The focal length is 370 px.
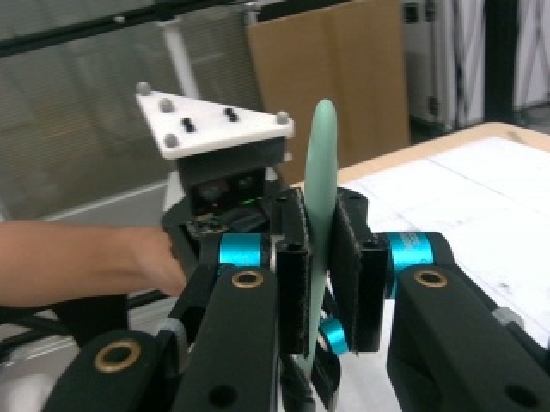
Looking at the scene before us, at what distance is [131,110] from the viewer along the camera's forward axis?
2.171 metres

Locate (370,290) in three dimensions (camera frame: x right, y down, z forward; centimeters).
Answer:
(2.0, 1.8, 8.0)

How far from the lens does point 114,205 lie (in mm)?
2362

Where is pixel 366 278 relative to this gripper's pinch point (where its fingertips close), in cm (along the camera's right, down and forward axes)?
(1.0, 0.9, -3.3)

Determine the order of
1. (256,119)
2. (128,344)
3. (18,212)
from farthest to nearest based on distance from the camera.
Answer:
1. (18,212)
2. (256,119)
3. (128,344)

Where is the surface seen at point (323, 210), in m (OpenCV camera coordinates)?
(0.013, 0.001, 0.095)

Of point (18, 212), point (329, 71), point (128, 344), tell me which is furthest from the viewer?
point (18, 212)

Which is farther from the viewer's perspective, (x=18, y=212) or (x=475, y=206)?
(x=18, y=212)

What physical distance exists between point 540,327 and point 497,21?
129.1cm

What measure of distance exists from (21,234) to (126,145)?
2033 mm

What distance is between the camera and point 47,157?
214.4cm

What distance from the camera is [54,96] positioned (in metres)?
2.033

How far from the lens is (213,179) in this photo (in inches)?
7.03

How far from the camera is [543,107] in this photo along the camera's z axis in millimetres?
2418

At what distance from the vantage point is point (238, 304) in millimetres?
59

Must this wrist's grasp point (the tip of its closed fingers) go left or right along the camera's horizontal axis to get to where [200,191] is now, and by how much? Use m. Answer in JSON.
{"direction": "left", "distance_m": 0.047}

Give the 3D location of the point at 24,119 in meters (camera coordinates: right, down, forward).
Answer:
(-1.370, -0.476, 2.038)

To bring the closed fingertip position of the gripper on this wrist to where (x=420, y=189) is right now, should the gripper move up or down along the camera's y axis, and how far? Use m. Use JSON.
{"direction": "up", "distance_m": 0.030}

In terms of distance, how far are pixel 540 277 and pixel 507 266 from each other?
0.091ft

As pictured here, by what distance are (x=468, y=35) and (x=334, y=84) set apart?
0.672 metres

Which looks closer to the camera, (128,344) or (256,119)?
(128,344)

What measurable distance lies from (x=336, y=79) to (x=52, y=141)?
1613 millimetres

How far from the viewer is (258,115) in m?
0.182

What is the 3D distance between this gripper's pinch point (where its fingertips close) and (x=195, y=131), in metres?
0.085

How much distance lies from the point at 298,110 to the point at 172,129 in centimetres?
178.2

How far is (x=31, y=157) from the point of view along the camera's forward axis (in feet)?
6.960

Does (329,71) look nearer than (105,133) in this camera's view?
Yes
